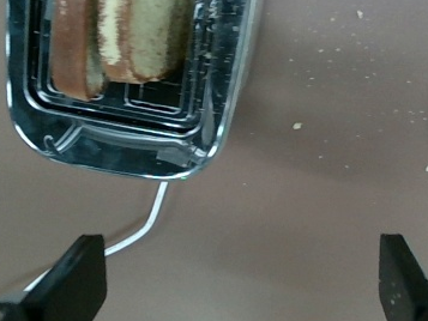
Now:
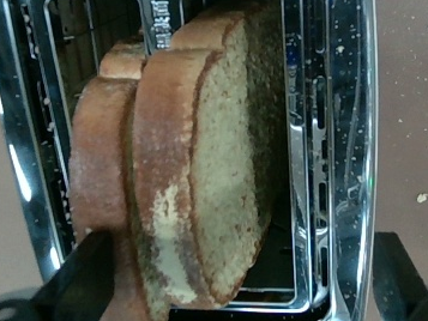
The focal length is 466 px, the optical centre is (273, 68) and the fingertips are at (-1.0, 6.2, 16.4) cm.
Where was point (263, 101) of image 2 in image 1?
out of view
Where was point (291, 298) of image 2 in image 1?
[177, 111]
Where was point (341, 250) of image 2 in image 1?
[215, 78]
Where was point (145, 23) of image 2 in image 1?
out of view
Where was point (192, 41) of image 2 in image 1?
out of view
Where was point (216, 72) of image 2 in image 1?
out of view
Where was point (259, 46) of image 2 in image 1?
out of view
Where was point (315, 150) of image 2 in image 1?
[210, 11]
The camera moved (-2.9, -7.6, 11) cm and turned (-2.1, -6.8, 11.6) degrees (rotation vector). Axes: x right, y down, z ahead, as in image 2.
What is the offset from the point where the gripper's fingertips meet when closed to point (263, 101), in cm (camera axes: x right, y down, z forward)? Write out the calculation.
Match in image 1: out of view, so can't triangulate
Estimated depth ≈ 20.1 cm
Right of the camera = (x - centre x) · depth / focal length = (263 - 273) · 20.1 / 466 = -0.4 cm
Down from the camera = (y - centre y) · depth / focal length = (101 - 68) · 20.1 / 466 = 1.4 cm
From the fingertips = (right, down, depth) - fingertips = (-0.4, 1.4, 20.1) - (-1.0, 6.2, 16.4) = (0.6, -4.8, 3.7) cm
Between the fingers? no
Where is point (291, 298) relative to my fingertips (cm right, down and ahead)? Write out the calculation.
Match in image 1: (177, 111)
Lens distortion: small
Without the rotation = (177, 111) rotated by (2.1, 6.8, -11.6) degrees = (242, 106)
Parallax in y = 106 - 298 = -192 px
Pixels from centre = 106 - 68 = 38 px
Depth = (focal length · move down - pixels from centre · move ahead) / parallax = (466 · (-7.6) - 38 · 11) / (-192) = (-3541.6 - 418) / (-192) = -3959.6 / (-192) = 20.6 cm
Right of the camera = (x - centre x) · depth / focal length = (291 - 273) · 20.6 / 466 = 0.8 cm
Down from the camera = (y - centre y) · depth / focal length = (298 - 68) · 20.6 / 466 = 10.2 cm
From the fingertips = (right, down, depth) - fingertips = (0.8, 10.2, 20.6) - (-1.0, 6.2, 16.4) = (1.8, 4.0, 4.2) cm
Between the fingers? no
